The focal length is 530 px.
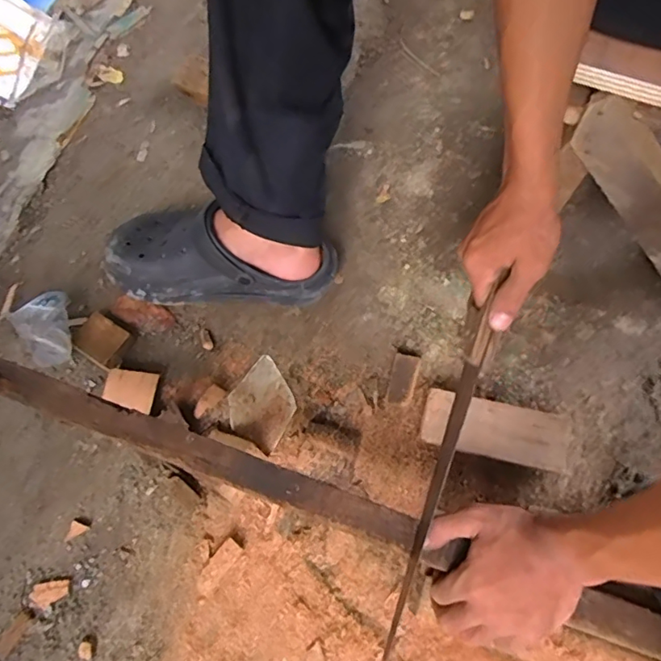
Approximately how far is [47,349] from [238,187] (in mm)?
299

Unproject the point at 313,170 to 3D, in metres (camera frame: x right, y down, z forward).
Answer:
(-0.018, -0.165, 0.551)

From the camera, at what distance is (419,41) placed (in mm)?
824

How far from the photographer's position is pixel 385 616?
533 millimetres

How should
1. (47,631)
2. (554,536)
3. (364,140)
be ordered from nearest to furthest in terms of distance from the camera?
(554,536) → (47,631) → (364,140)

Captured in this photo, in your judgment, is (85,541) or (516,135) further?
(85,541)

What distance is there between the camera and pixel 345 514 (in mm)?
465

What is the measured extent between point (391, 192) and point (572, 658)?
21.70 inches

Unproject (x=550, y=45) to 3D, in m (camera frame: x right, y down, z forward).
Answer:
(0.149, -0.193, 0.366)

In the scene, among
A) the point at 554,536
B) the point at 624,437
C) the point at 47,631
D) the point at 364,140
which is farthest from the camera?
the point at 364,140

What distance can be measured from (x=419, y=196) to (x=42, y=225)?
51.0cm

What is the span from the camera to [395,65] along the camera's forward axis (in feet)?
2.646

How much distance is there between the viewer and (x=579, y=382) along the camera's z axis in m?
0.619

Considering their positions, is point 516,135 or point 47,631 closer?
point 516,135

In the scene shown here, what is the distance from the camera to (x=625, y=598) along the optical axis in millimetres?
450

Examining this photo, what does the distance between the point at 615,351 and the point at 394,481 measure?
30.1 cm

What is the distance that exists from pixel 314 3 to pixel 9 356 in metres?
0.529

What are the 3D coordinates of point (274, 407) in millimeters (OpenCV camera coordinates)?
(-65, 89, 610)

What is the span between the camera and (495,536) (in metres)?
0.432

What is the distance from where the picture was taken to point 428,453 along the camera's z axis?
59.6 cm

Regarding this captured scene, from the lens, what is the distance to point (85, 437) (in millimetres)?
608

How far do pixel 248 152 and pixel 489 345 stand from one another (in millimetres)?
293
